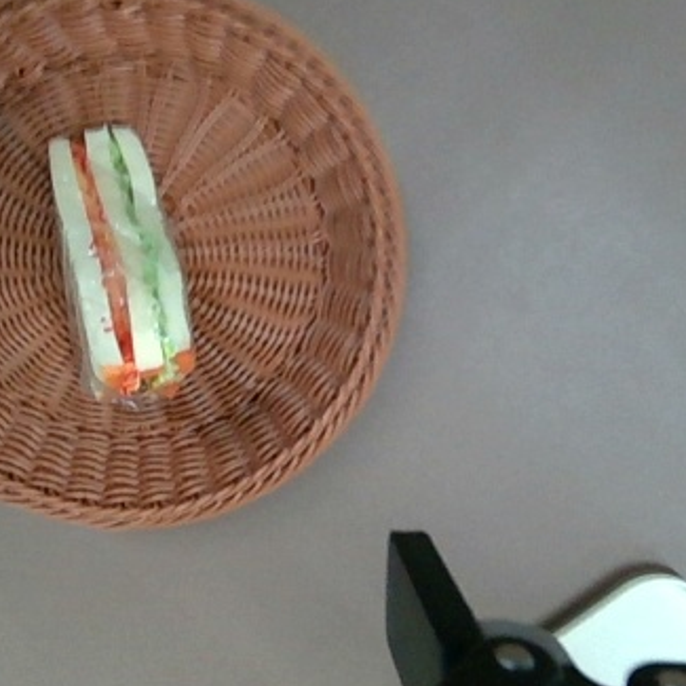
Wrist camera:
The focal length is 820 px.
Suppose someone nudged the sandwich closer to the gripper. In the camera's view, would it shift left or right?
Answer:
right
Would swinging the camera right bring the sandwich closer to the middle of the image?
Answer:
no
